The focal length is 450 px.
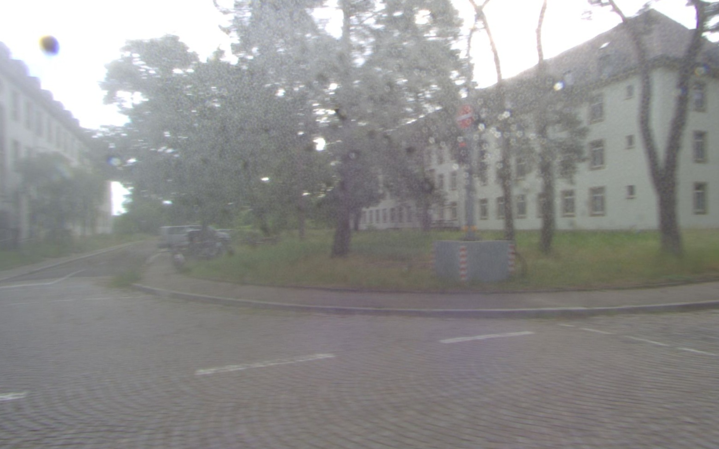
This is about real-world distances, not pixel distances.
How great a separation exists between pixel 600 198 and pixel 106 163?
110ft

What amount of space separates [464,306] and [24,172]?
3560 centimetres

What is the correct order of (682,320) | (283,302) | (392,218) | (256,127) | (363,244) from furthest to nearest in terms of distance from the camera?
(392,218) → (363,244) → (256,127) → (283,302) → (682,320)

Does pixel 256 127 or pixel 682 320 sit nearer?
pixel 682 320

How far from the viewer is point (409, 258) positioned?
16.9m

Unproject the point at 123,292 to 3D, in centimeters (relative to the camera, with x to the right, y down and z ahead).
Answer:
(-593, 165, 1182)

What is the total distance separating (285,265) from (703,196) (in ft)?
104

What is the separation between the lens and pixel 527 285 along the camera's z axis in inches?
395

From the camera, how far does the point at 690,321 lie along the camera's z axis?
274 inches

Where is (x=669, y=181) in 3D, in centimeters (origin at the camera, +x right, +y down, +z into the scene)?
(919, -124, 1278)

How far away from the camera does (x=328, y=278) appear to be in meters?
11.4

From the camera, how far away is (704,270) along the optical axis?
11245 millimetres

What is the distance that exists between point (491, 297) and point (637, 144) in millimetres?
28164

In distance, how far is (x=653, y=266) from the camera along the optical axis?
37.7 feet

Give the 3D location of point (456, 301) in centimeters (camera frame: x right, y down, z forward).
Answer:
(195, 149, 898)

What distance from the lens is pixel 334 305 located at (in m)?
8.90

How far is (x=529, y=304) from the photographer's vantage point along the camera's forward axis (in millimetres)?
8436

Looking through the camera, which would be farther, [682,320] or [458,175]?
[458,175]

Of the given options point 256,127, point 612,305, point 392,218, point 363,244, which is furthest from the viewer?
point 392,218

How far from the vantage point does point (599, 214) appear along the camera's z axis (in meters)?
33.8

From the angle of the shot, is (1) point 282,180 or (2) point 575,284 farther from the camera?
(1) point 282,180

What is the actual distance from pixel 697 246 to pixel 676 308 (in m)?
5.51

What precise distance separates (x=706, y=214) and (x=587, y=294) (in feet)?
95.7
